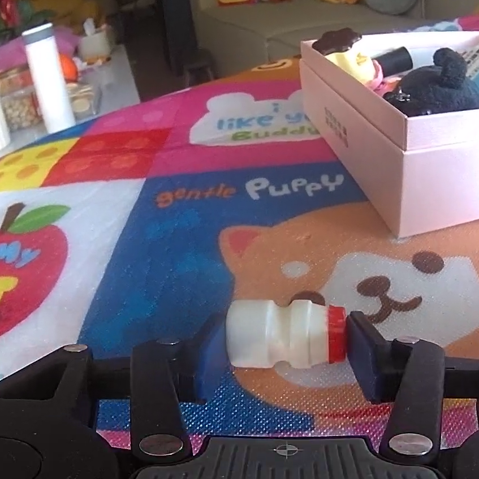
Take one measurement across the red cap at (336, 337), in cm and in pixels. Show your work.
Physical span ≈ 1.9 cm
Edges: (336, 306), (337, 362)
Span in the image = √((337 − 336)² + (362 − 306)²) = 56 px
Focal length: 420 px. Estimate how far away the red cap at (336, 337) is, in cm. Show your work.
Distance = focal length × physical span / span in the image = 420 × 1.9 / 56 = 14.2 cm
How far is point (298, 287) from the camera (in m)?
0.195
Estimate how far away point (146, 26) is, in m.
3.556
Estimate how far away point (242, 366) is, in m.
0.146
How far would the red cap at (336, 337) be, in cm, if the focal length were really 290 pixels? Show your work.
Distance = focal length × physical span / span in the image = 290 × 1.9 / 56 = 9.8 cm
